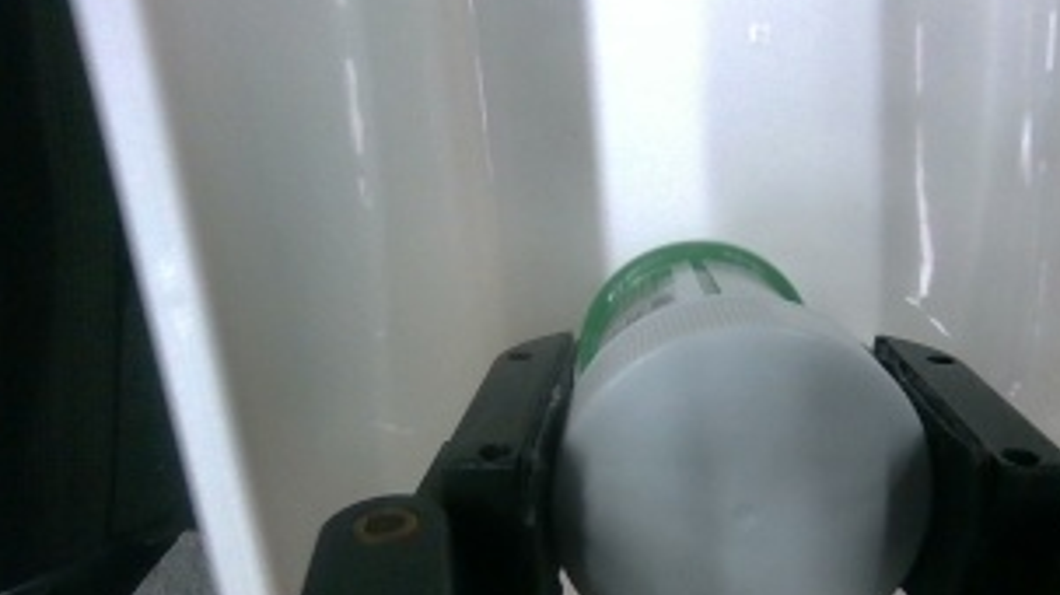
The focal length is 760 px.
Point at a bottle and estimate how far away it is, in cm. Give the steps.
Location: (743, 477)
Edge pixels: (568, 429), (930, 492)
Span in the image = √((930 − 568)² + (492 − 429)²) = 367 px
Real span ≈ 3.9 cm
Distance from the camera = focal length × real span / span in the image = 760 × 3.9 / 367 = 8.1 cm
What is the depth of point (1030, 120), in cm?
20.2
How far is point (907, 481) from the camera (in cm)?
8.1
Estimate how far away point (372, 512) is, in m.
0.072
